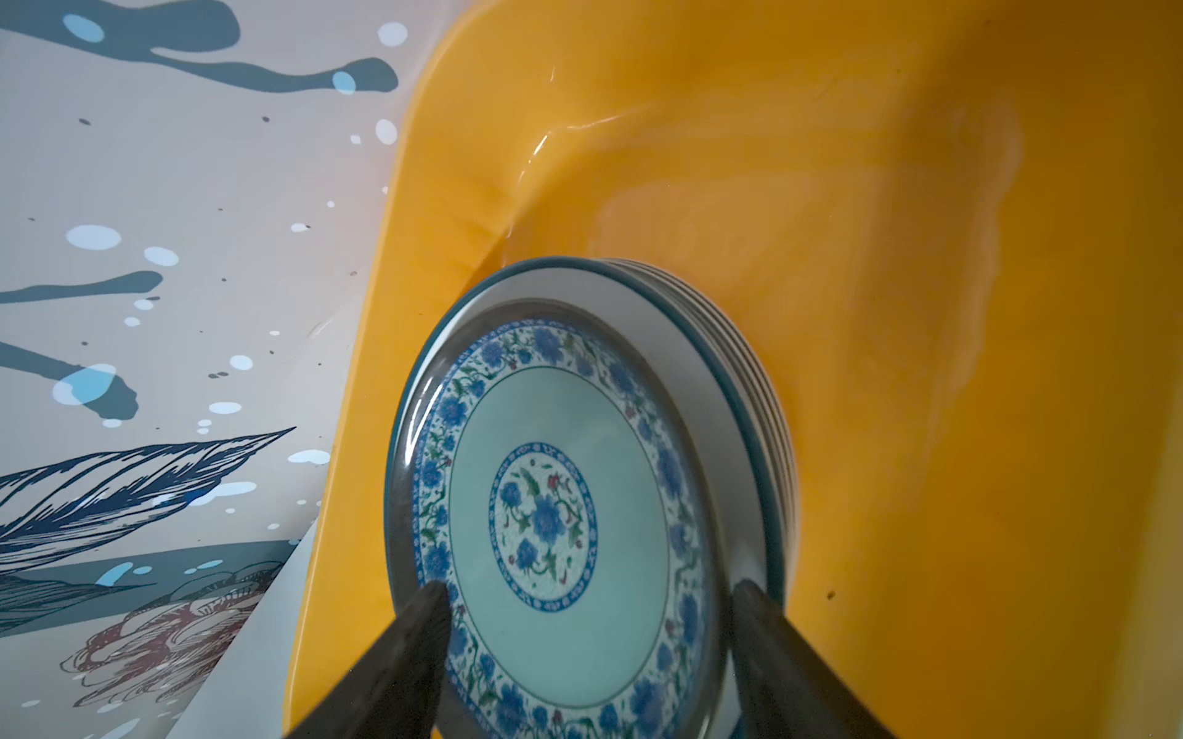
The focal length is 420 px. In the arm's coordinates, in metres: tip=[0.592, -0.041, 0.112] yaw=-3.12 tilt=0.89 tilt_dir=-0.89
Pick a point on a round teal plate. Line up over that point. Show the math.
Round teal plate: pixel (556, 504)
Where the gripper would land: (648, 570)
Offset right in the image ≈ -0.037 m
Offset up in the image ≈ 0.015 m
Image right, in the arm's axes = (cos(yaw), sin(yaw)) = (cos(-3.12), sin(-3.12)) = (-1.000, -0.022)
Image up, in the arm's axes = (-sin(yaw), cos(yaw)) = (0.022, -1.000)
Move = offset right · image right + offset up · image up = -0.037 · (-1.000, -0.022) + 0.015 · (0.022, -1.000) = (0.037, -0.014) m
New position = tip + move = (0.592, -0.041) + (0.037, -0.014) = (0.629, -0.055) m
Length of the move = √(0.037² + (-0.014)²) = 0.040 m
Lined up already (within 0.02 m)? 0.040 ≥ 0.02, so no
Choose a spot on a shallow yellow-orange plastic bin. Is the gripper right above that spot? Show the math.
Shallow yellow-orange plastic bin: pixel (897, 256)
Where the gripper would land: (648, 570)
Offset right in the image ≈ 0.067 m
Offset up in the image ≈ 0.092 m
Image right, in the arm's axes = (cos(yaw), sin(yaw)) = (cos(-3.12), sin(-3.12)) = (-1.000, -0.022)
Image up, in the arm's axes = (-sin(yaw), cos(yaw)) = (0.022, -1.000)
Move = offset right · image right + offset up · image up = 0.067 · (-1.000, -0.022) + 0.092 · (0.022, -1.000) = (-0.065, -0.093) m
New position = tip + move = (0.592, -0.041) + (-0.065, -0.093) = (0.527, -0.134) m
Length of the move = √((-0.065)² + (-0.093)²) = 0.113 m
Lined up (within 0.02 m)? 0.113 ≥ 0.02, so no
